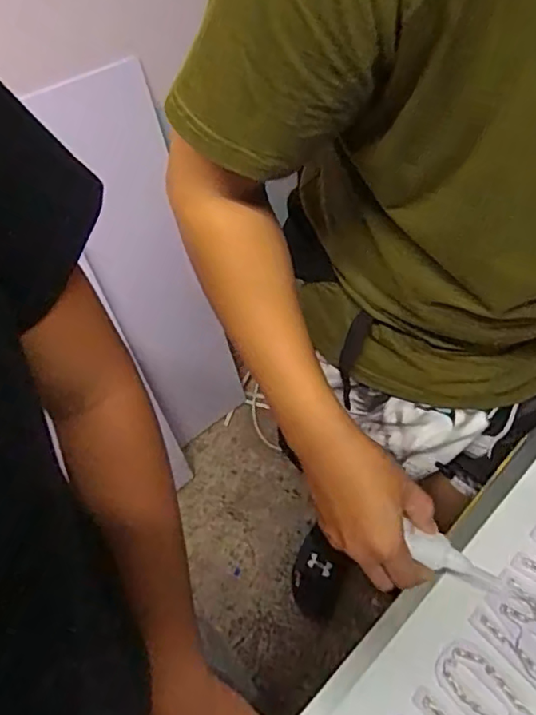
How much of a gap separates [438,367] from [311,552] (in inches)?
34.24

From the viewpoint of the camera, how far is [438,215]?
39.7 centimetres

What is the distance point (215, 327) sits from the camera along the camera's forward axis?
1356 millimetres

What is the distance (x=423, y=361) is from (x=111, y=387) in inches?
13.71

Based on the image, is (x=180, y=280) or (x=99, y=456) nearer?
(x=99, y=456)

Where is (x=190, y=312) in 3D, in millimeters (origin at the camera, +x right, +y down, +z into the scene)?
(-184, -114, 1339)

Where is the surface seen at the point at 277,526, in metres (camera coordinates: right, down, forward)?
(0.023, 0.397, 1.416)

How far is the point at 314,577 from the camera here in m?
1.32

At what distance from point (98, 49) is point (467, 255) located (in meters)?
0.95

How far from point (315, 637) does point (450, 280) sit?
3.347 ft

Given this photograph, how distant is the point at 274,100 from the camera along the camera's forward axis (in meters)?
0.32

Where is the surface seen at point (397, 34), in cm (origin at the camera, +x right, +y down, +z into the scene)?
(6.6, -16.5, 27.1)

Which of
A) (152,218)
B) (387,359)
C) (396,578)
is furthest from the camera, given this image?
(152,218)

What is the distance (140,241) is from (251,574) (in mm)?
795

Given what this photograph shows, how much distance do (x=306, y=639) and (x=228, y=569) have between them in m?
0.23

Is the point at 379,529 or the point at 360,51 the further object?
the point at 379,529

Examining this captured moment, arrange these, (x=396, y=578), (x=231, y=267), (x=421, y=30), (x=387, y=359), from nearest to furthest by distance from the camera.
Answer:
(x=421, y=30), (x=231, y=267), (x=396, y=578), (x=387, y=359)

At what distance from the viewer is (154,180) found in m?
1.15

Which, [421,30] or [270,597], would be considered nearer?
[421,30]

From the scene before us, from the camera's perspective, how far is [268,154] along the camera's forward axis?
354 millimetres

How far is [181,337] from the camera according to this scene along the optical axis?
136.2cm

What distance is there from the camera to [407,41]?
0.28m

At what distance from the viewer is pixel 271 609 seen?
129.8 cm
